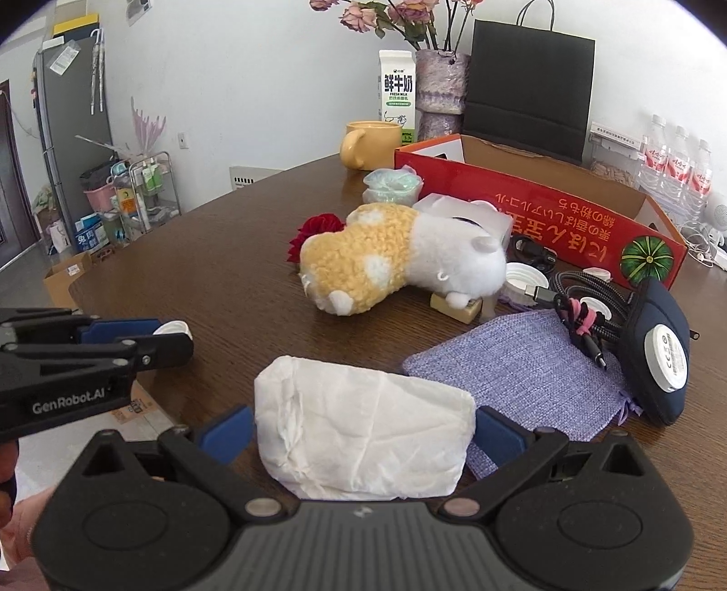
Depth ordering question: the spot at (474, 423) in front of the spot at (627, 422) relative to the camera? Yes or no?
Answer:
Yes
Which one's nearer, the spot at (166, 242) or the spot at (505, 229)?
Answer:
spot at (505, 229)
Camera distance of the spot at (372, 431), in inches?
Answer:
5.6
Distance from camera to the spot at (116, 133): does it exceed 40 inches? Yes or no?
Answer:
Yes
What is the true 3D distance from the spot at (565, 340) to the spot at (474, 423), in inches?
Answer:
4.8
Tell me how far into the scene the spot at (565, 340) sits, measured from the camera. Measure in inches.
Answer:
7.9
